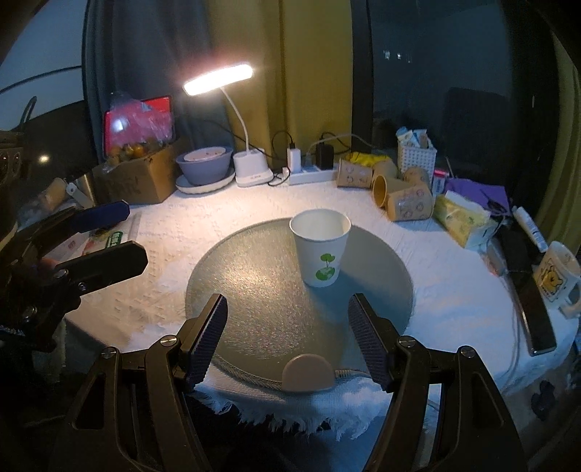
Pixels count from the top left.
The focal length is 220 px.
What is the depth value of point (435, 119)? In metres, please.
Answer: About 0.563 metres.
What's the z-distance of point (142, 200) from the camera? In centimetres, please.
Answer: About 51.4 centimetres.
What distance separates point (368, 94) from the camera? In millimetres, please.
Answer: About 518 millimetres.
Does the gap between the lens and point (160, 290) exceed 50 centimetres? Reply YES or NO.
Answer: NO.
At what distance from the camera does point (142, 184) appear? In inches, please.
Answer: About 19.1 inches.
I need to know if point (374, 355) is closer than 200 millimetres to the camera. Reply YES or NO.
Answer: YES.
